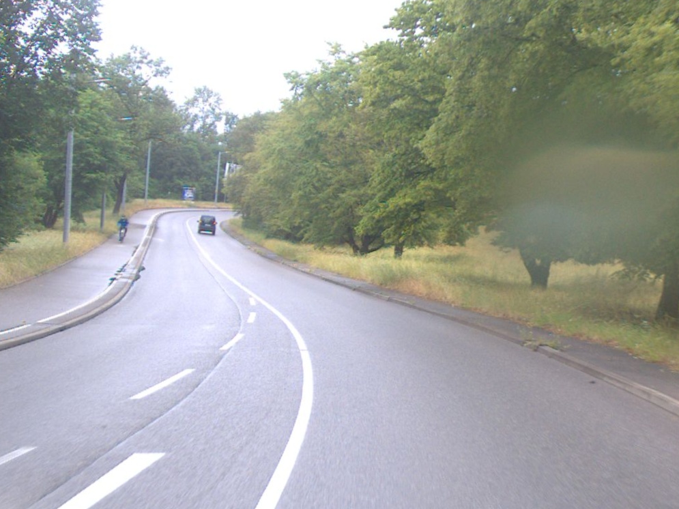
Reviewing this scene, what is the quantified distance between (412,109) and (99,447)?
30814 mm

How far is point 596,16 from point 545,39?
1.29m

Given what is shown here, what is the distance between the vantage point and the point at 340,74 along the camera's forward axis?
69.6 meters

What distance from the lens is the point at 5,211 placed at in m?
47.3

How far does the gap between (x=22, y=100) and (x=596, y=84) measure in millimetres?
29716

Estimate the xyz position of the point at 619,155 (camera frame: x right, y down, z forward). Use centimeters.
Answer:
(562, -192, 2176)

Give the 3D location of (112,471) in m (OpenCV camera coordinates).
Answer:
(-1.62, 1.50, 8.22)

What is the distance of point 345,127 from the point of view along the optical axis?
223ft

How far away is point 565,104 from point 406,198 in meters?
13.1

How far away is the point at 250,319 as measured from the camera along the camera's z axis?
24938mm

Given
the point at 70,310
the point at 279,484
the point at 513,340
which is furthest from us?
the point at 70,310

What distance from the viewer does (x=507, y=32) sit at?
2413cm

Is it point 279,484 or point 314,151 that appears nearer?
point 279,484

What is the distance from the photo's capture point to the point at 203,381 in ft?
45.6

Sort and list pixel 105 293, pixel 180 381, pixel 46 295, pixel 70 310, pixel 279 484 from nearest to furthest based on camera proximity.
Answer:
pixel 279 484
pixel 180 381
pixel 70 310
pixel 46 295
pixel 105 293

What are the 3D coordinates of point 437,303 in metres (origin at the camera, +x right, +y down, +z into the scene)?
(2.77, 1.31, 31.03)

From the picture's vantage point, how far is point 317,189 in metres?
71.3

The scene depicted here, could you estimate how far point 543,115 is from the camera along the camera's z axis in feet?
79.5

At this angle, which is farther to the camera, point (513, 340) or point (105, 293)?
point (105, 293)

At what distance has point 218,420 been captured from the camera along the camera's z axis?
35.1ft

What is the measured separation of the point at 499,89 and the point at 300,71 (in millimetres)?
48829

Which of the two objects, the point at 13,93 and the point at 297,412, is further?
the point at 13,93

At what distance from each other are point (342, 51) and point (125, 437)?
66.5 metres
